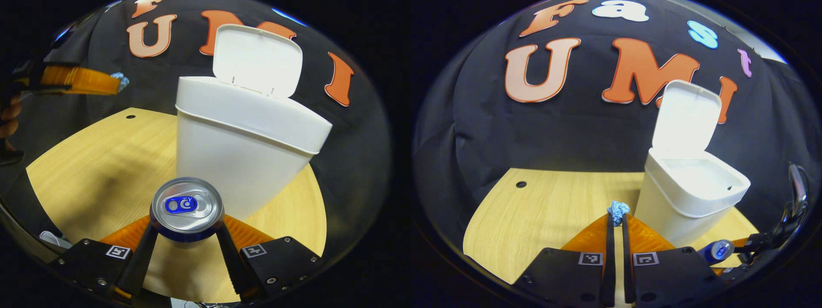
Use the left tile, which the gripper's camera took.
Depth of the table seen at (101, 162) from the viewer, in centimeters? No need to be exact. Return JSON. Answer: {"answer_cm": 36}
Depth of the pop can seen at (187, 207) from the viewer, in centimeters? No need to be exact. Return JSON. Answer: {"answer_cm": 10}
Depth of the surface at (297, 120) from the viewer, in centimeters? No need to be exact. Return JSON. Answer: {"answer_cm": 12}
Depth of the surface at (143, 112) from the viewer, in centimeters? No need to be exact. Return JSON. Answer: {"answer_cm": 72}
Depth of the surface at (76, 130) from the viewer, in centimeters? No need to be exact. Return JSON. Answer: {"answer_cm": 55}
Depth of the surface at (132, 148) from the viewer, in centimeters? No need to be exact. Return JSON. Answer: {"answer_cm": 44}
